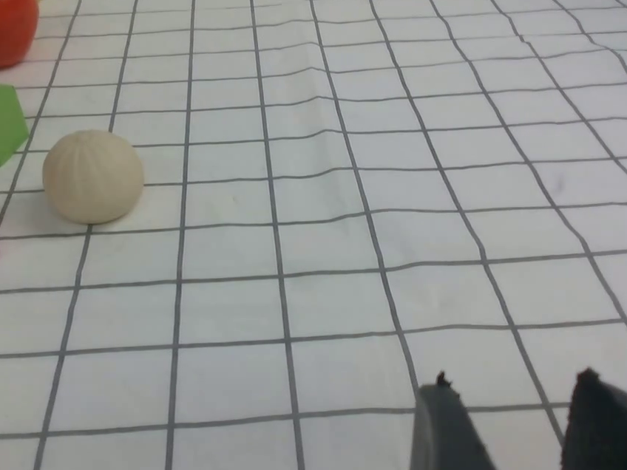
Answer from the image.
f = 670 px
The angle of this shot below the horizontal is 40 deg.
